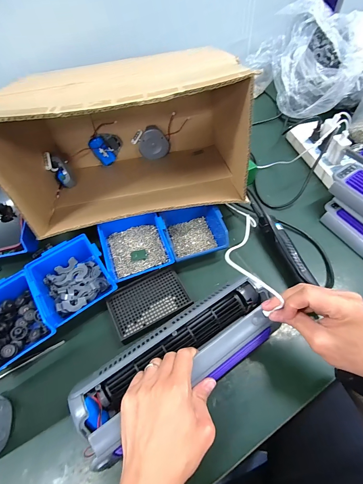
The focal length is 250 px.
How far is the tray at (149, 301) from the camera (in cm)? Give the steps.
Edges: (113, 322), (181, 282)
True size ≈ 14.1 cm
Apparent size = sqrt((181 - 113)^2 + (322 - 282)^2) = 79 px
Depth = focal length * true size / apparent size = 250 * 14.1 / 79 = 44.6 cm
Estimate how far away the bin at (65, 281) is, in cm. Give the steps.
Edges: (36, 292), (101, 255)
True size ≈ 13.5 cm
Apparent size = sqrt((101 - 36)^2 + (292 - 255)^2) = 75 px
Depth = focal length * true size / apparent size = 250 * 13.5 / 75 = 45.0 cm
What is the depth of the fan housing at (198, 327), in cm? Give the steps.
Edges: (81, 435), (264, 288)
True size ≈ 32.3 cm
Apparent size = sqrt((264 - 81)^2 + (435 - 288)^2) = 235 px
Depth = focal length * true size / apparent size = 250 * 32.3 / 235 = 34.4 cm
